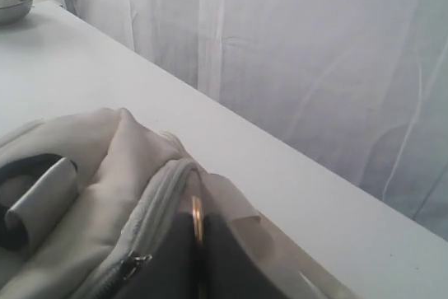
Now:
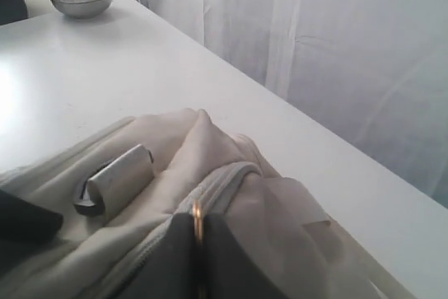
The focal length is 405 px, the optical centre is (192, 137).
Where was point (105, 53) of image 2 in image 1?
[26, 60]
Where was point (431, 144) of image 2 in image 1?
[354, 135]
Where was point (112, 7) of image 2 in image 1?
[32, 12]
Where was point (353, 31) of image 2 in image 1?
[276, 30]
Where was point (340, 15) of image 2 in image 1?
[262, 15]
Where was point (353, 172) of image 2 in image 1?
[284, 167]
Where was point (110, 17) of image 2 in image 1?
[31, 23]
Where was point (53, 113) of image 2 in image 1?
out of view
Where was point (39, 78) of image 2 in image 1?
out of view
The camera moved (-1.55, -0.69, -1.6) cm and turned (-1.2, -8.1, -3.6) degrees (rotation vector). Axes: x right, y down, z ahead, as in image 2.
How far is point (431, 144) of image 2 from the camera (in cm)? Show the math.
Same point in image 1: (354, 135)
Lens distortion: small
With the camera's turn undone = (354, 135) rotated by (1.2, 8.1, 3.6) degrees = (425, 139)
Parallax in x = 425 − 431 = -6 px, too small to triangulate
Depth by eye ≈ 55.3 cm
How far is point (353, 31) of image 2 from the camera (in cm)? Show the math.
Same point in image 1: (276, 30)
Lens distortion: small
With the camera's turn undone = (276, 30) rotated by (1.2, 8.1, 3.6) degrees = (346, 24)
Parallax in x = 346 − 353 = -7 px, too small to triangulate
Depth by eye ≈ 58.9 cm
